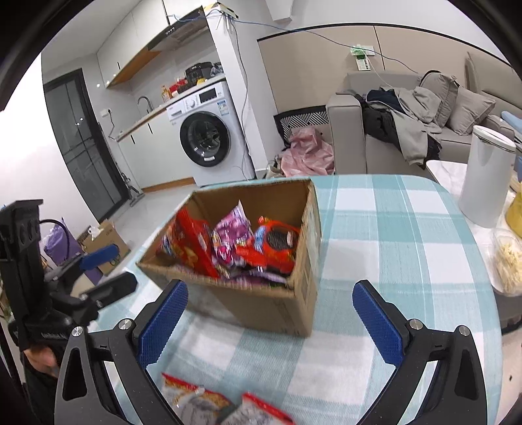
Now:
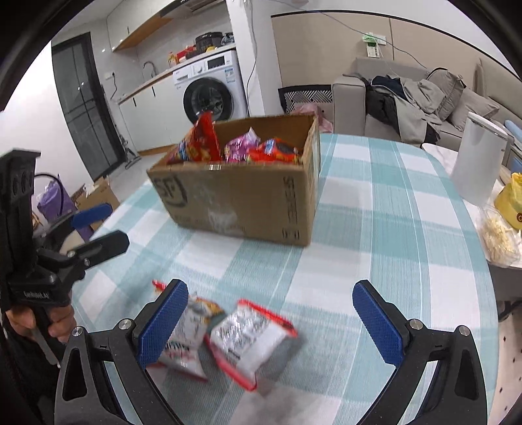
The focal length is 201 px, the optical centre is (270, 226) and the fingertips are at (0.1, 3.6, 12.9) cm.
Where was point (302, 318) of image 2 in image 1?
[302, 408]
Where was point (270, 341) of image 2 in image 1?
out of view
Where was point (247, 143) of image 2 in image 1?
[237, 223]
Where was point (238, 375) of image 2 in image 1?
out of view
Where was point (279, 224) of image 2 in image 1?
[277, 324]
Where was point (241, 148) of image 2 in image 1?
[231, 233]
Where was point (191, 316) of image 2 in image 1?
[200, 414]
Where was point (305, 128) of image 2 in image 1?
[299, 201]
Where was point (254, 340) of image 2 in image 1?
out of view
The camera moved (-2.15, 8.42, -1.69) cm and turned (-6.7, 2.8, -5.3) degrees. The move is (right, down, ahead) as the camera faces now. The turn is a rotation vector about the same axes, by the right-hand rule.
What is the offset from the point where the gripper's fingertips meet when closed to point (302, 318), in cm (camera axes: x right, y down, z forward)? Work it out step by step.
Match in image 1: (302, 408)
Lens distortion: too large to triangulate
Estimated depth ≈ 18.3 cm
Right of the camera ≈ 3.2 cm
Down from the camera ≈ 9.1 cm
From the fingertips = (right, down, depth) - fingertips = (3.2, 9.1, 18.3) - (0.1, 3.6, 12.9) = (3.1, 5.5, 5.4) cm
If I closed now, would that point be between the fingertips? no
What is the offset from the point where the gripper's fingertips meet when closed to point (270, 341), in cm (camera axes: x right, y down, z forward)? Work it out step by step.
Match in image 1: out of view, so can't triangulate
Estimated depth ≈ 15.2 cm
Right of the camera ≈ 0.0 cm
Down from the camera ≈ 9.9 cm
From the fingertips = (right, down, depth) - fingertips = (0.0, 9.9, 15.2) - (0.1, 3.6, 12.9) = (-0.1, 6.3, 2.3) cm
If I closed now, would that point be between the fingertips? no
